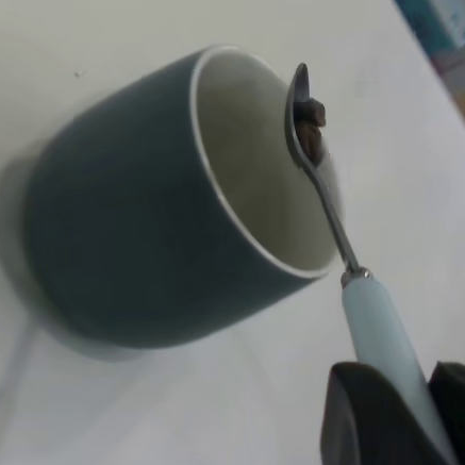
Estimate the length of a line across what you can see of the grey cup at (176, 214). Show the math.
Physical size ≈ 8.3 cm
Opposite edges: (119, 91), (228, 324)
Size in pixels = √((228 - 119)² + (324 - 91)²) = 257 px
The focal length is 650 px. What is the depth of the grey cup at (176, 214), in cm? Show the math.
Distance from the camera = focal length × physical size / size in pixels = 650 × 8.3 / 257 = 21.0 cm
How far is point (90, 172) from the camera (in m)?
0.198
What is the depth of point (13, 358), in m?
0.220
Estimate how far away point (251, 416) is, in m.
0.294
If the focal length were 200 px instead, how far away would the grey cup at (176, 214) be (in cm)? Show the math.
Distance from the camera = focal length × physical size / size in pixels = 200 × 8.3 / 257 = 6.5 cm
